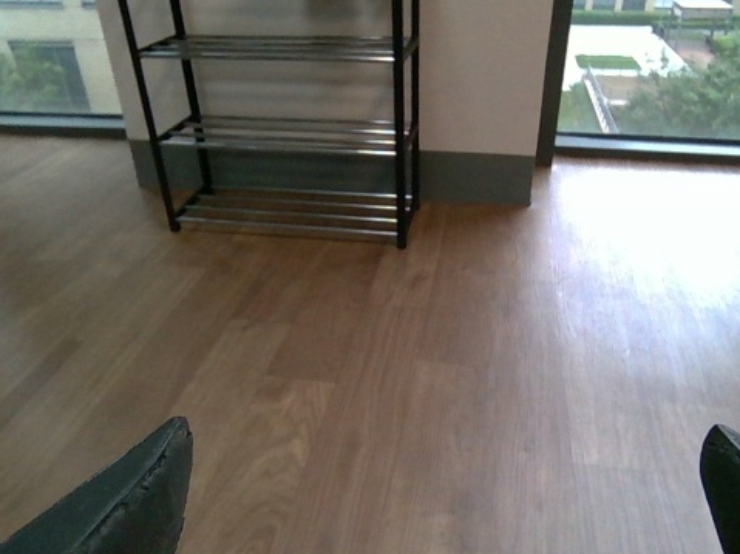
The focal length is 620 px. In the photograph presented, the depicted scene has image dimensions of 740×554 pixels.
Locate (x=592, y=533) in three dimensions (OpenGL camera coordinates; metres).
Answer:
(0.243, -0.281, -0.649)

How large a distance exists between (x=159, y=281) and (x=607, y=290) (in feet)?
2.660

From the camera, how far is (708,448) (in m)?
0.095

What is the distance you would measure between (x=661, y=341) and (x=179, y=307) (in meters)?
0.796

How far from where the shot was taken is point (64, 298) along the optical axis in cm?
111.7

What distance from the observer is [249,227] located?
132.9 centimetres

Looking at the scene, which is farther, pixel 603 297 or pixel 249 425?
pixel 603 297

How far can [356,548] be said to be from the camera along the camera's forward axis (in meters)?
0.652

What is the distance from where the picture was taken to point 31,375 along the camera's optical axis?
933 mm

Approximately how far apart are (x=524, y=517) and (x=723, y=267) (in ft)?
2.342

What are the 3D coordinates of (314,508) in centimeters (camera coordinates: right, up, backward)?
(-6.3, -26.6, -69.7)

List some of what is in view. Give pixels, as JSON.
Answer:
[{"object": "shoe rack", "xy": [281, 125]}]

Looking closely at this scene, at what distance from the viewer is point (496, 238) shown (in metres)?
1.246

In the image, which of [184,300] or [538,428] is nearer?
[538,428]

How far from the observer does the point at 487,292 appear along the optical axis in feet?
3.536

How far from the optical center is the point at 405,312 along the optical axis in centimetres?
103.7

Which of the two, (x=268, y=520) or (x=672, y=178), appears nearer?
(x=268, y=520)

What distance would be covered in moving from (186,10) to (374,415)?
2.994ft
